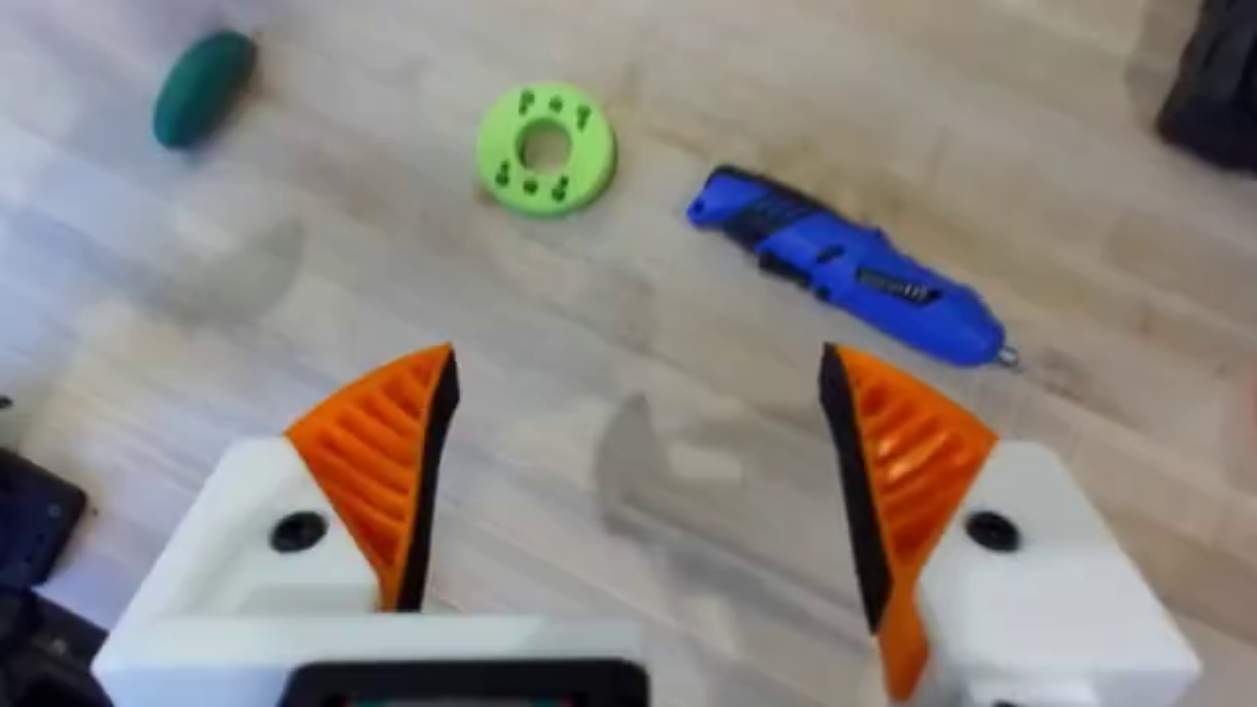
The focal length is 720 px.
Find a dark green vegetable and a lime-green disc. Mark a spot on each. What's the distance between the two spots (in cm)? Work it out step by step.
Dark green vegetable: pixel (211, 71), depth: about 47.2 cm
Lime-green disc: pixel (543, 193), depth: about 45.9 cm
Difference across the image: about 23.5 cm
Depth difference = 47.2 - 45.9 = 1.3 cm
Total distance = sqrt(difference across the image^2 + depth difference^2) = sqrt(23.5^2 + 1.3^2) = 23.5 cm
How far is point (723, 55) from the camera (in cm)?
48.5
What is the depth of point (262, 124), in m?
0.50
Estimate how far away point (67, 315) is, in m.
0.49
